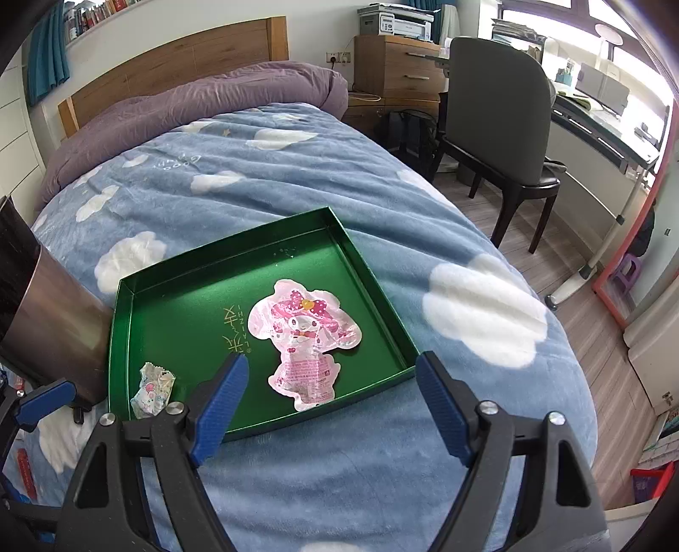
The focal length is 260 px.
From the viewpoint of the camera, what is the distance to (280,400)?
0.21 m

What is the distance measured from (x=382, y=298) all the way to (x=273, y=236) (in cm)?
16.2

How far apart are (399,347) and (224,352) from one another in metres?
0.17

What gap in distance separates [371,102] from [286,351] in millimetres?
1520

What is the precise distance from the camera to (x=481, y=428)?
0.06 m

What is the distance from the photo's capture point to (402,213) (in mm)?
345

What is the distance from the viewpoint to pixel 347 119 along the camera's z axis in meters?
1.27

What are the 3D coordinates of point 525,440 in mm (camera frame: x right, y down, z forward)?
(63, 50, 55)

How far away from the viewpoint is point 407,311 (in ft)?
0.84

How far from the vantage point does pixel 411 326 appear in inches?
9.62

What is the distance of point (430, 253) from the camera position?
1.007 ft

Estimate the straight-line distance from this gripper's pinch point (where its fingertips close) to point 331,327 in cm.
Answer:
11.1

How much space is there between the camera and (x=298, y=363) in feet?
0.71

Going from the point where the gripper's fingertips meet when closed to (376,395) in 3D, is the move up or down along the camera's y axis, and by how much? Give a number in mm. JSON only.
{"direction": "down", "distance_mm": 58}

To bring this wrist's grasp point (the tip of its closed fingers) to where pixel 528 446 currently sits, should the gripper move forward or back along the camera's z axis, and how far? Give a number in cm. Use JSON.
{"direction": "back", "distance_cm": 7.4}

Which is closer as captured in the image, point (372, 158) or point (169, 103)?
point (372, 158)

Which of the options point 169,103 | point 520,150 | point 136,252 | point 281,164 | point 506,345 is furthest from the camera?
point 169,103

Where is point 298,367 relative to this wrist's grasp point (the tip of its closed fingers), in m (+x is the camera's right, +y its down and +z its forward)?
(-0.029, 0.034, 0.085)

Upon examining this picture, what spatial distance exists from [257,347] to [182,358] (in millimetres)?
86

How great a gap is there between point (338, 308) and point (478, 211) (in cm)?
131.3

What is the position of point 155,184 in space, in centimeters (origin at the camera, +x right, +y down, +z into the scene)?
(-39.9, -22.7, 46.1)

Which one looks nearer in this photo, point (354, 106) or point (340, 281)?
point (340, 281)

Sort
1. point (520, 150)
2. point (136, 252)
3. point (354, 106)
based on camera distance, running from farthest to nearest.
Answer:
1. point (354, 106)
2. point (520, 150)
3. point (136, 252)

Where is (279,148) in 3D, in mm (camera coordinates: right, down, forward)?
(-116, -304, 521)

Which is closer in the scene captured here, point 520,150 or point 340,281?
point 340,281

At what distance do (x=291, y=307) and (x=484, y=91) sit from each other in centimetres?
85.5

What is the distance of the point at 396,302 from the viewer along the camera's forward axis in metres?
0.26
